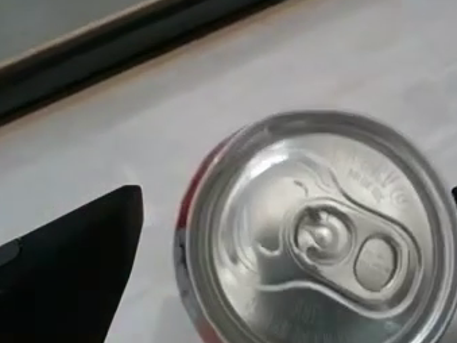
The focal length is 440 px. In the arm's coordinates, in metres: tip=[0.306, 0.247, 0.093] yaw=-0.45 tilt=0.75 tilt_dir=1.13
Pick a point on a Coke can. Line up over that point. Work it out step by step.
Coke can: pixel (318, 249)
Spot straight below the gripper: (295, 203)
Error right in the image ~ 0.002 m
Error up in the image ~ -0.014 m
Image right, in the arm's axes = (cos(yaw), sin(yaw)) = (cos(-0.45), sin(-0.45)) = (0.900, -0.435)
Image up, in the arm's axes = (-sin(yaw), cos(yaw)) = (0.435, 0.900)
Move = error right * image right + error up * image up = 0.002 * (0.900, -0.435) + (-0.014) * (0.435, 0.900) = (-0.004, -0.013) m
New position = tip + move = (0.306, 0.247) + (-0.004, -0.013) = (0.302, 0.234) m
Distance to move = sqrt((-0.004)**2 + (-0.013)**2) = 0.014 m
Already lined up (within 0.02 m)? 0.014 < 0.02, so yes
